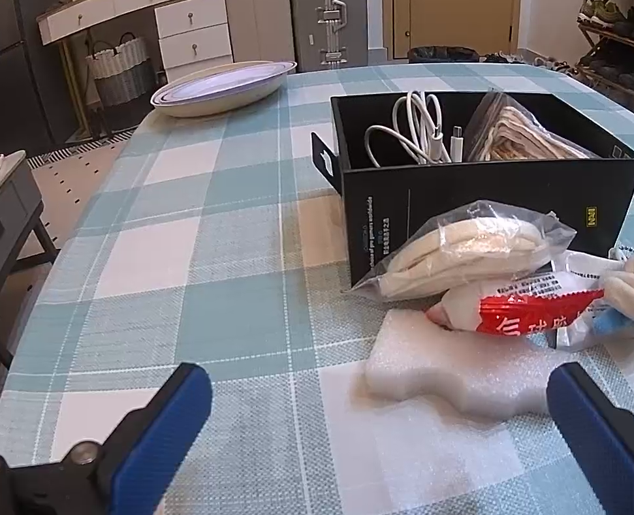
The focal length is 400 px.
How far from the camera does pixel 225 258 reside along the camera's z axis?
0.858 ft

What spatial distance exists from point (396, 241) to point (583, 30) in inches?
76.35

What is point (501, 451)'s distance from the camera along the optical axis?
142 mm

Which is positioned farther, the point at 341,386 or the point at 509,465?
the point at 341,386

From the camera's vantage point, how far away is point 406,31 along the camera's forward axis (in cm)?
213.3

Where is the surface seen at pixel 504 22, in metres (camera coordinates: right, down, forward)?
(1.175, -1.564, 2.096)

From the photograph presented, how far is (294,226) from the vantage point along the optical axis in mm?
280

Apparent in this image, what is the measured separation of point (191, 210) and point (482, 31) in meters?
2.588

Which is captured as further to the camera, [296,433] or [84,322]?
[84,322]

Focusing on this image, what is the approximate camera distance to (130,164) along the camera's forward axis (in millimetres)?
404

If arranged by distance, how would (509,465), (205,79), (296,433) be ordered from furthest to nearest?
(205,79)
(296,433)
(509,465)

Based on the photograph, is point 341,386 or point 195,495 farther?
point 341,386

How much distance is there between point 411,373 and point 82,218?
12.67 inches

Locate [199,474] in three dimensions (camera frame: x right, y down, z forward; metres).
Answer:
(-0.055, 0.094, 0.152)

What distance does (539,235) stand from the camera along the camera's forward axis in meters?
0.146

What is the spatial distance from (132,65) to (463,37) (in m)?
1.975

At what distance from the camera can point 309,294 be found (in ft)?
0.750

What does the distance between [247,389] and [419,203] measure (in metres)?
0.122

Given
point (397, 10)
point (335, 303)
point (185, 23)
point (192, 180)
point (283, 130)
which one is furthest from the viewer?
point (397, 10)

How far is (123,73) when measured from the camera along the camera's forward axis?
167.0 cm

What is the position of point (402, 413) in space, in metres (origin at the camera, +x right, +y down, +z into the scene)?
(0.036, 0.069, 0.165)

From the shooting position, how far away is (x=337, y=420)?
16.7 cm

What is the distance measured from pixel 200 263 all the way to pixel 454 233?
17.3cm
